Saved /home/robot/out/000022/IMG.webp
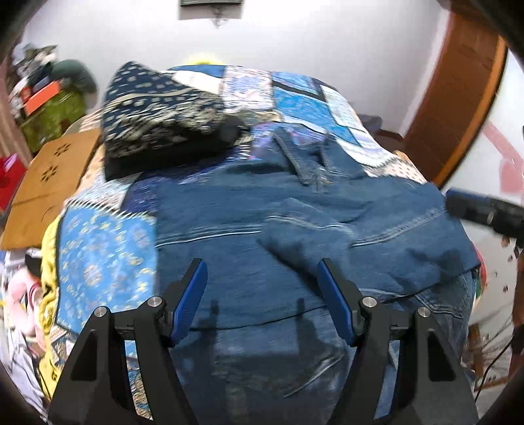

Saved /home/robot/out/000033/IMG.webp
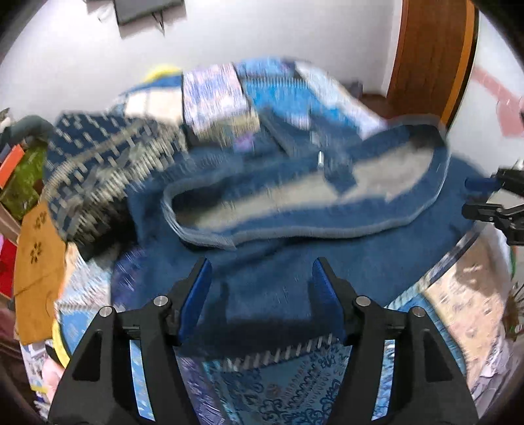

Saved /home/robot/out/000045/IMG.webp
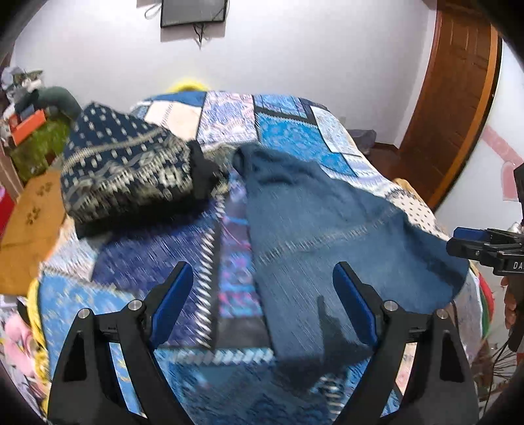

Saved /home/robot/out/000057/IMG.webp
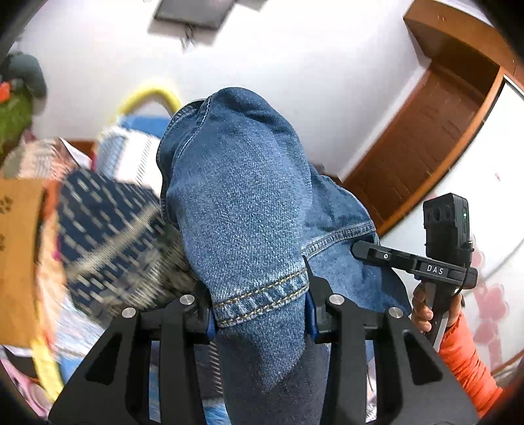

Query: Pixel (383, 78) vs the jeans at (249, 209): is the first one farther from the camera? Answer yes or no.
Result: Yes.
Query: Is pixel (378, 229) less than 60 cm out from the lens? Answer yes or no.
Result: No.
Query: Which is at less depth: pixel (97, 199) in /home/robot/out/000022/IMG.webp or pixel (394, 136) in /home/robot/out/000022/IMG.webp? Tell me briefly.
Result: The nearer one is pixel (97, 199) in /home/robot/out/000022/IMG.webp.
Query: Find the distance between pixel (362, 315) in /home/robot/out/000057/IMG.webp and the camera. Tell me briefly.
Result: Estimated at 7.1 cm.
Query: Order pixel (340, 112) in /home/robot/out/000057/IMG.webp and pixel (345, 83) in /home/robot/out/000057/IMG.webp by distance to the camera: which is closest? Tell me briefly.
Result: Pixel (345, 83) in /home/robot/out/000057/IMG.webp is in front.
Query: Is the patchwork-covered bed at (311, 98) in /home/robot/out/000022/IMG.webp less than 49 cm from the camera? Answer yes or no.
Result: No.
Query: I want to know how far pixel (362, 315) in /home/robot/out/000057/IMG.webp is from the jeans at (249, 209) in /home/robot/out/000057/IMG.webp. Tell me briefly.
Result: It comes to 7.6 cm.
